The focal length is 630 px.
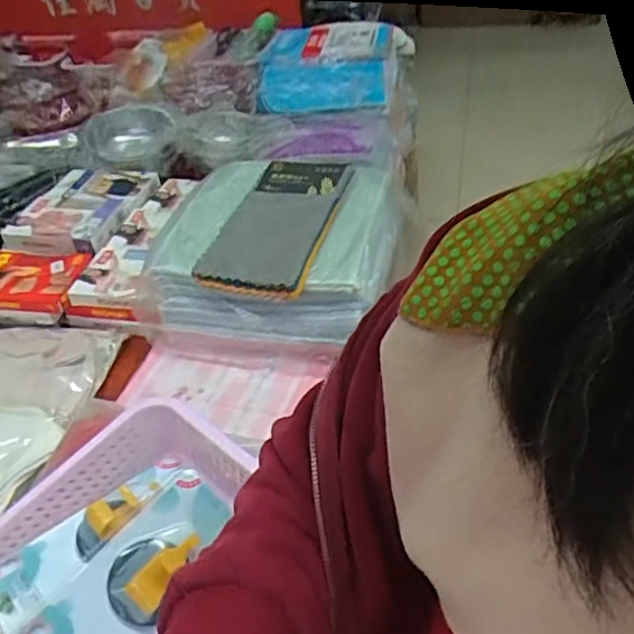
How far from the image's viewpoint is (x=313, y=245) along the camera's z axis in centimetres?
85.5

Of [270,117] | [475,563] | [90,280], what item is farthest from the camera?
[270,117]

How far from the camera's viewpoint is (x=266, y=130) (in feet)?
3.913

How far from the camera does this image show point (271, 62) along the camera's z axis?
141.4 centimetres

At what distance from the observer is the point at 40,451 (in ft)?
2.755

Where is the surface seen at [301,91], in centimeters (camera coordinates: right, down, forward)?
(-3.0, -45.2, 126.8)

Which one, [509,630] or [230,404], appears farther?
[230,404]

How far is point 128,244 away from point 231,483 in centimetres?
58.5

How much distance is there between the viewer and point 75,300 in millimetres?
1012

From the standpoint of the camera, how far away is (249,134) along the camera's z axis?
3.886 feet

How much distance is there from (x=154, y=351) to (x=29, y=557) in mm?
402

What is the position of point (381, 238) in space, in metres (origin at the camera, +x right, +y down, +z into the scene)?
(0.089, -0.109, 0.873)

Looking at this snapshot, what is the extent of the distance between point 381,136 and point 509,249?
1010mm

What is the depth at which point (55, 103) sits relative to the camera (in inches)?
49.80

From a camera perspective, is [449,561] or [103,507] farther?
[103,507]

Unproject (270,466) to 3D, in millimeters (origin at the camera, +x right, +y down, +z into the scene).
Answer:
(-31, 101, 426)

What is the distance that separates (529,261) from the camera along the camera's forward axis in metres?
0.237

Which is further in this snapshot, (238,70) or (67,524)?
(238,70)

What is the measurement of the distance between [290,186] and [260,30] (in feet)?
2.615

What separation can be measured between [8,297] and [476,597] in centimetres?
92.0

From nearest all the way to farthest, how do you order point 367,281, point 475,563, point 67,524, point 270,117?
point 475,563 → point 67,524 → point 367,281 → point 270,117

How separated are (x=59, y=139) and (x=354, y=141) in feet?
1.930

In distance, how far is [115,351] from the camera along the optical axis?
1005 millimetres
